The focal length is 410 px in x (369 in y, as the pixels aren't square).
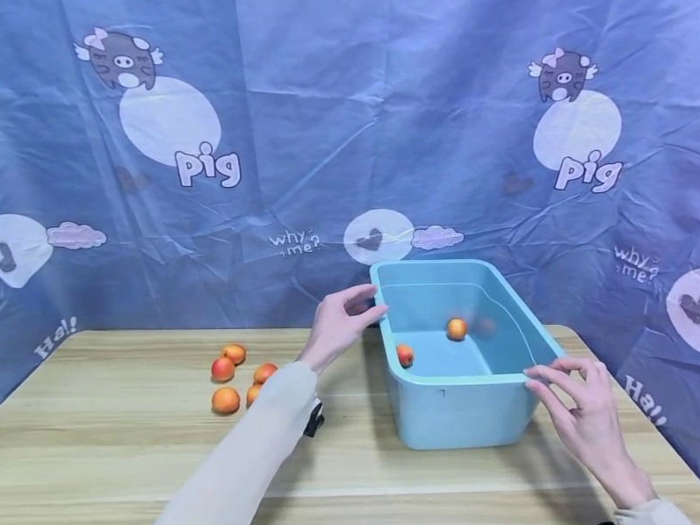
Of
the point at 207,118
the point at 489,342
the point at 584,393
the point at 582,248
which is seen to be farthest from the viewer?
the point at 489,342

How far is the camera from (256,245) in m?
0.714

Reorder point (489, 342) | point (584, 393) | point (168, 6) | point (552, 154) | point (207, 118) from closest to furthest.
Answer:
point (584, 393), point (168, 6), point (207, 118), point (552, 154), point (489, 342)

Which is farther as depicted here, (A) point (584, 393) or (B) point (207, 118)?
(B) point (207, 118)

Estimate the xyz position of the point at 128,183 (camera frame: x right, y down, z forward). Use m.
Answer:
(-0.341, -0.136, 0.632)

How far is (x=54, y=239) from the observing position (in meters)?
0.689

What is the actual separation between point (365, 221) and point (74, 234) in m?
0.482

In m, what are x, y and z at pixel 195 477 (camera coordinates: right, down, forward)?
(-0.144, 0.223, 0.397)

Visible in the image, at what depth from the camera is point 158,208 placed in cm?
66.5

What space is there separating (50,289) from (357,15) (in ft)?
2.324

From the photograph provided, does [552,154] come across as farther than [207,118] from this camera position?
Yes

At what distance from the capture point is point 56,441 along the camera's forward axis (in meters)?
0.600

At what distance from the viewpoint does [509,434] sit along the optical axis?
57.0cm

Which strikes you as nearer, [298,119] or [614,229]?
[298,119]

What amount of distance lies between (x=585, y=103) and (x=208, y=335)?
2.580 ft

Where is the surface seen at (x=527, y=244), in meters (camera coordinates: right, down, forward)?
(0.324, -0.036, 0.733)

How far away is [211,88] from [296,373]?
43.6cm

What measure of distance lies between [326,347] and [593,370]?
31.1cm

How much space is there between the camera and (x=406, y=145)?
0.623 m

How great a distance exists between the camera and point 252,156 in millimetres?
614

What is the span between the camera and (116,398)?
0.647m

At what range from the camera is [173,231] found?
0.694 m

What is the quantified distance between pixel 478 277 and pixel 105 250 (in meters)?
0.650
